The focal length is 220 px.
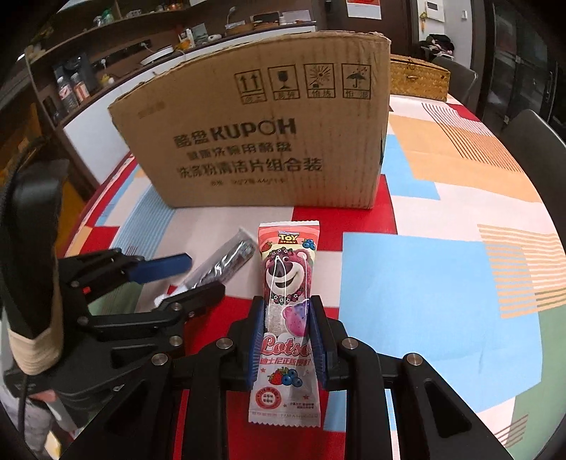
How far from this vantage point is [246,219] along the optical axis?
0.688ft

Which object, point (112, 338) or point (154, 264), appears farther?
point (154, 264)

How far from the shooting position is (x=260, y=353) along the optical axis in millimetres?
96

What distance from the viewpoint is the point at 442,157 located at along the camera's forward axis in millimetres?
225

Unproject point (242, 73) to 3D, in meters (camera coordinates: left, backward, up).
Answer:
(0.026, -0.100, 0.102)

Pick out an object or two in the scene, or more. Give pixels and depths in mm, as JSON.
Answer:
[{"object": "pink lotso snack bar", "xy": [288, 304], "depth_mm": 107}, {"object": "cardboard box", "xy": [262, 134], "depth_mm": 140}, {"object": "silver snack stick", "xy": [223, 265], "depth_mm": 170}]

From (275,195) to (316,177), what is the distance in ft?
0.15

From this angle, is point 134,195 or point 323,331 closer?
point 323,331

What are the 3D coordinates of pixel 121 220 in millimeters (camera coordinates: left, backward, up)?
(246, -257, 35)

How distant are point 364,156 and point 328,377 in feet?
0.46

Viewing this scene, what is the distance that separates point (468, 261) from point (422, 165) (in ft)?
0.45

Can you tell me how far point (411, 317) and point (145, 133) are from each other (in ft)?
0.86

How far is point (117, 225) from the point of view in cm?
25.3

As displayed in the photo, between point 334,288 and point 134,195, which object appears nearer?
point 334,288

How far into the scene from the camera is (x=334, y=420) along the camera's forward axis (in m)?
0.10

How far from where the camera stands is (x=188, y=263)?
0.18 m

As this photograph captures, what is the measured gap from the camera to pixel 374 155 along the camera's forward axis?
0.453 ft

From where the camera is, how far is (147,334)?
0.10m
